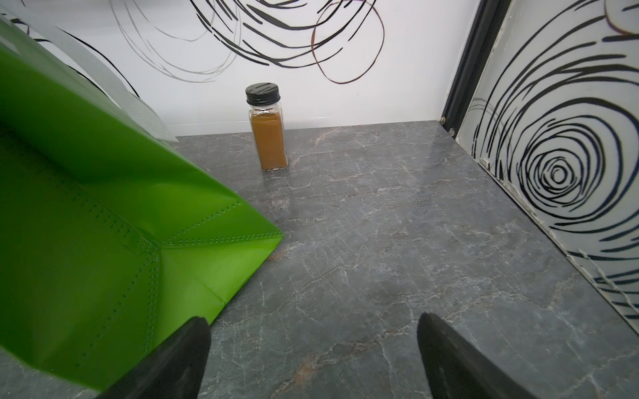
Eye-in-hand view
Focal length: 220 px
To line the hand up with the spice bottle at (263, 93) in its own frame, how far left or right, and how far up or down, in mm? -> 63mm left, 73mm up
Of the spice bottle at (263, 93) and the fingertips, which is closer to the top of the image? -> the spice bottle at (263, 93)
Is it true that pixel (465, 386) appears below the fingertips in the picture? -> yes
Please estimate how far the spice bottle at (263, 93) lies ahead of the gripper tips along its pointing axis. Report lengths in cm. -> 23cm
